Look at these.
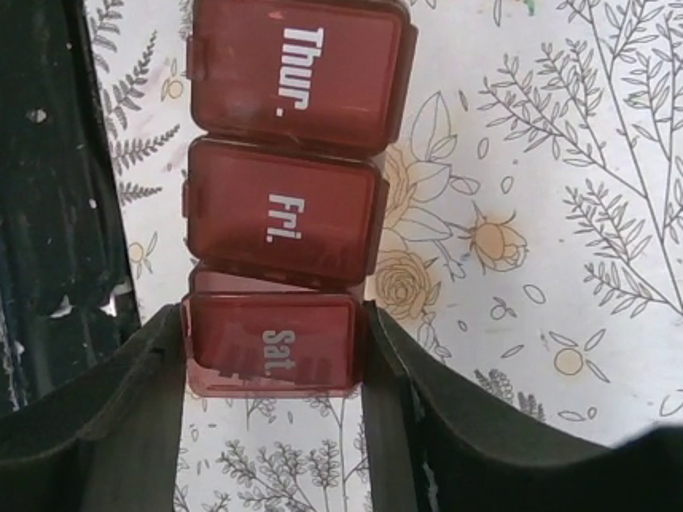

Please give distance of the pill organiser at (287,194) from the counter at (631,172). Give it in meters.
0.145 meters
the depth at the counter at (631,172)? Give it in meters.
0.217 meters
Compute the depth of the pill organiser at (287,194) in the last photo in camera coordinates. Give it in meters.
0.120 meters
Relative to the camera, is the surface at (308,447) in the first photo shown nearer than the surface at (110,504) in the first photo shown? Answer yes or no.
no
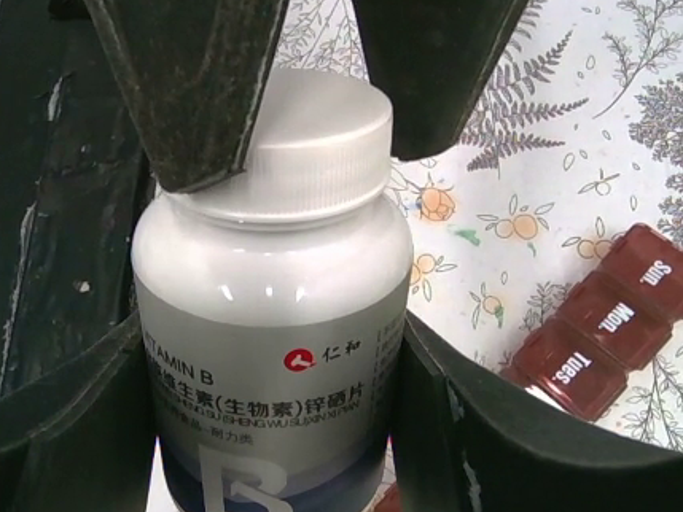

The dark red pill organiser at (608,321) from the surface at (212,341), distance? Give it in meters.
0.216 meters
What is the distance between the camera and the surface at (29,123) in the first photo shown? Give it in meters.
0.285 meters
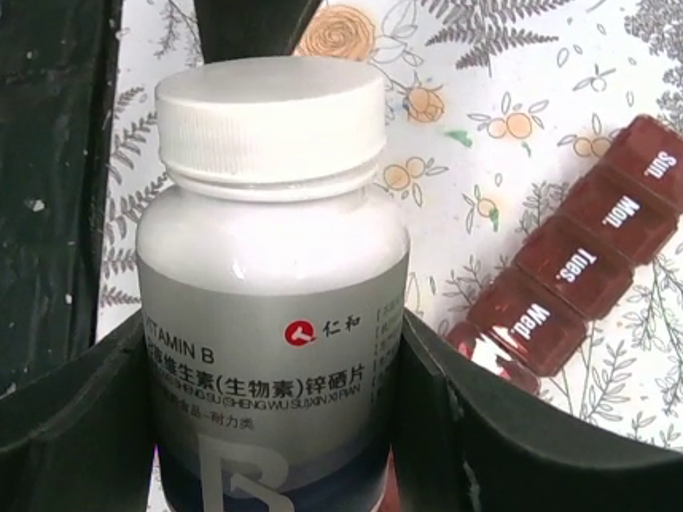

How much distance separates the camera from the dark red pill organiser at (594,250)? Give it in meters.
0.252 meters
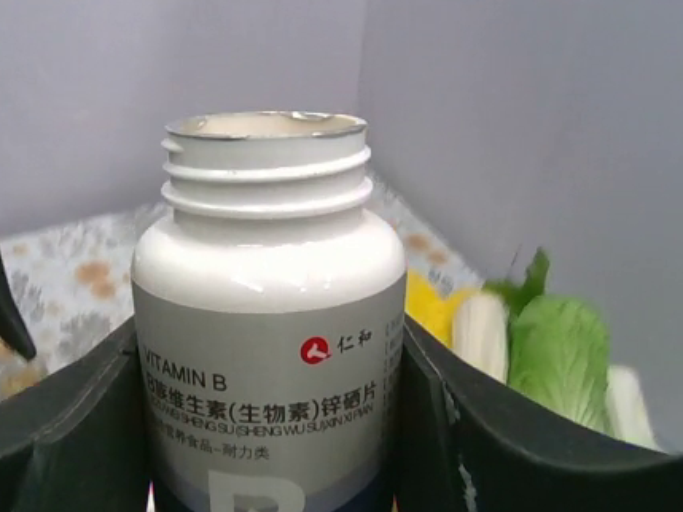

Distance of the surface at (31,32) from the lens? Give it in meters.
0.739 meters
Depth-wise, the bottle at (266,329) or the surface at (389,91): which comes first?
the bottle at (266,329)
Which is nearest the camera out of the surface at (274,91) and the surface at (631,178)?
the surface at (631,178)
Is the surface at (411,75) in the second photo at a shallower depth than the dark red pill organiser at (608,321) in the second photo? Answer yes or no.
yes
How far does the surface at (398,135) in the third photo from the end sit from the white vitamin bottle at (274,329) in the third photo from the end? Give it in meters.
0.051 meters
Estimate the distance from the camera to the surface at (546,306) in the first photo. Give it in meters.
0.225 meters
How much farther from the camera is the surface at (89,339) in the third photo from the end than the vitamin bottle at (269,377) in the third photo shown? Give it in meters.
0.224 meters
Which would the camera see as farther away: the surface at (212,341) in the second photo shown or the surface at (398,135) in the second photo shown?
the surface at (398,135) in the second photo shown
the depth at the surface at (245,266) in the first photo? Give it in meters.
0.126 meters
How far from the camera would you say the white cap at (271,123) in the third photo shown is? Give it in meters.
0.091 meters
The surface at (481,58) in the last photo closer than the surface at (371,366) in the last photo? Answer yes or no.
no
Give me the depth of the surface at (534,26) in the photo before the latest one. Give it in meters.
0.305 meters
